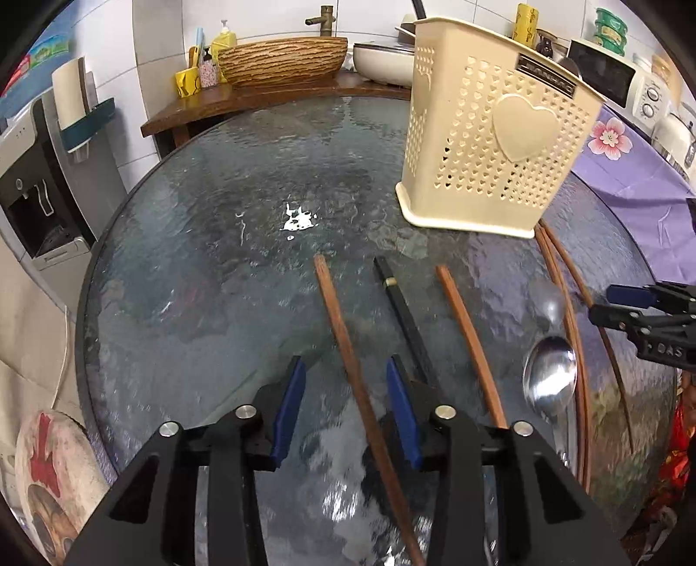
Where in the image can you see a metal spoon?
(550, 379)

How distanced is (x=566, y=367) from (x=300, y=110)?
503 millimetres

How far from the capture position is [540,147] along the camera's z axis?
129 millimetres

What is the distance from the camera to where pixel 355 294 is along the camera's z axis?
16.0 centimetres

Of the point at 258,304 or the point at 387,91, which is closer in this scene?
the point at 258,304

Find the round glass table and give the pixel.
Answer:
(183, 270)

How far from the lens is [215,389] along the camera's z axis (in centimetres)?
12.1

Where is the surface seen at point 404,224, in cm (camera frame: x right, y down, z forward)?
(4.5, -5.5, 20.1)

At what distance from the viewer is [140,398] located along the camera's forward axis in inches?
4.35

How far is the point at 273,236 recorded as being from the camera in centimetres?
18.7

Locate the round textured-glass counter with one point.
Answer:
(209, 279)

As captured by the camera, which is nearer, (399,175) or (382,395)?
(382,395)

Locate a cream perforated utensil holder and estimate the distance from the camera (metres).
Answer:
[486, 144], 0.136 metres

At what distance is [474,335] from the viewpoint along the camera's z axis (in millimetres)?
138

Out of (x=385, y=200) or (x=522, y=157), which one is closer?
(x=522, y=157)

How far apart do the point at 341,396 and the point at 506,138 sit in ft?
0.606

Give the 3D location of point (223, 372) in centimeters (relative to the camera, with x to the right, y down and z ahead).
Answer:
(-6.5, 4.2, 12.6)

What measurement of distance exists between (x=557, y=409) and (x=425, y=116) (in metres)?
0.197

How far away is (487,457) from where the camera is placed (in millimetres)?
60

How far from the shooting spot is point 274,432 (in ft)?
0.237

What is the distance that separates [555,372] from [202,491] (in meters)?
0.193

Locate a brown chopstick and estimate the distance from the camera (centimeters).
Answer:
[348,348], 13.7 centimeters
